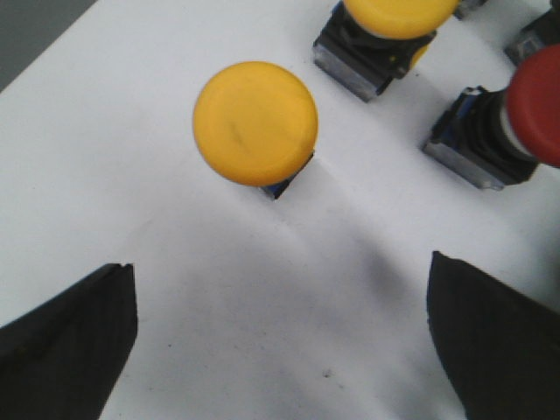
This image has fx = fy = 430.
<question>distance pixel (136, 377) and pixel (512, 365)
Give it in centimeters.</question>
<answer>16.6</answer>
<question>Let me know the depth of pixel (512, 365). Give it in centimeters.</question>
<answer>7.5</answer>
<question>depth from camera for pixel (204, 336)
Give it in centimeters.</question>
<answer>19.4</answer>
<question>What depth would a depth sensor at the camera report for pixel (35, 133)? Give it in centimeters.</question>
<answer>20.1</answer>
